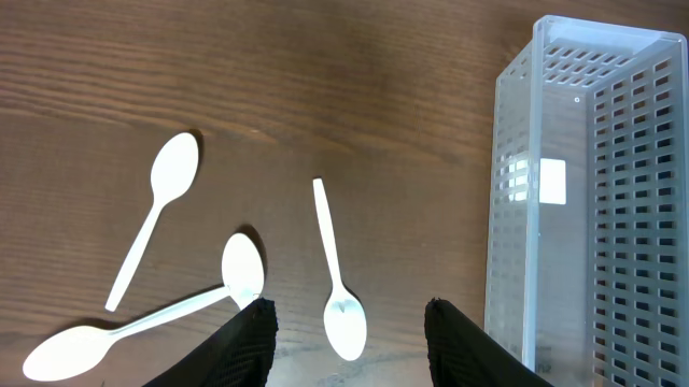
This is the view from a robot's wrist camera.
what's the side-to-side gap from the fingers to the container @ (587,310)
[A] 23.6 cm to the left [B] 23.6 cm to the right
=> B
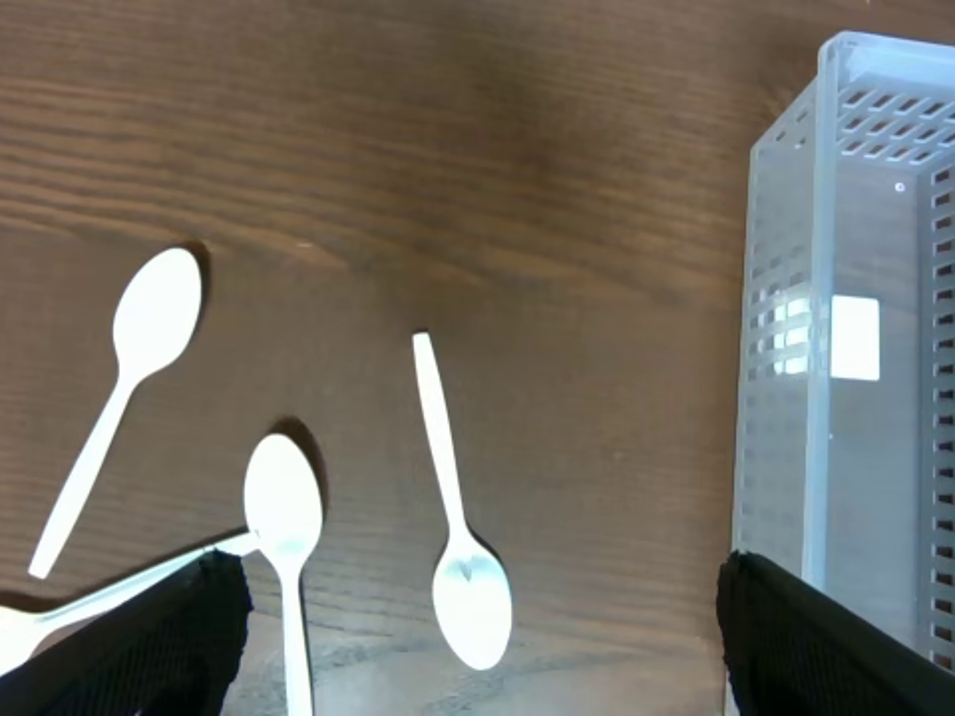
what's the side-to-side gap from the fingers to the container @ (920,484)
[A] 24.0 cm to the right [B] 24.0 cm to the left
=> A
